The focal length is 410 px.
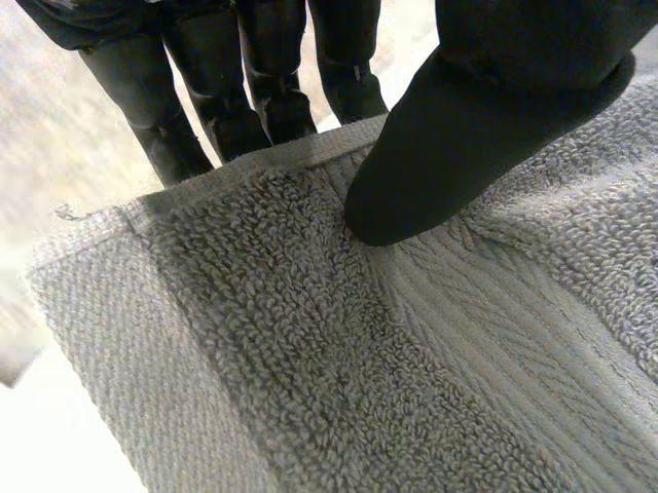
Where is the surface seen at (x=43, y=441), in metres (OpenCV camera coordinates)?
(-0.281, 0.188, 0.392)

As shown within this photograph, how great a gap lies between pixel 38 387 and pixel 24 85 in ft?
1.246

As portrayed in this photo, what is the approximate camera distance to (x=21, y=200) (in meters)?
0.530

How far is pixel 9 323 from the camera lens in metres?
0.562

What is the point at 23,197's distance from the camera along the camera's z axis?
0.530 metres

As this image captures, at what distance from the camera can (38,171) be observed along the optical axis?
0.529 metres

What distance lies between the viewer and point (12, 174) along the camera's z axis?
0.518 metres

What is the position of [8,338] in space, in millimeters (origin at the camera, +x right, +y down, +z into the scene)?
(-455, 126, 566)

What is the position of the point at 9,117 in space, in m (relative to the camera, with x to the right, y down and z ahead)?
(-0.401, -0.166, 0.501)

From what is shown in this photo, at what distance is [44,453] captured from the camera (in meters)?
0.373

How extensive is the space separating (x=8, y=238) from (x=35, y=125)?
0.155 metres

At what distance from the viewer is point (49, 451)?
0.371 m

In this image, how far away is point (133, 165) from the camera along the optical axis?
575mm

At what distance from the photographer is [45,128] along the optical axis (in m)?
0.520
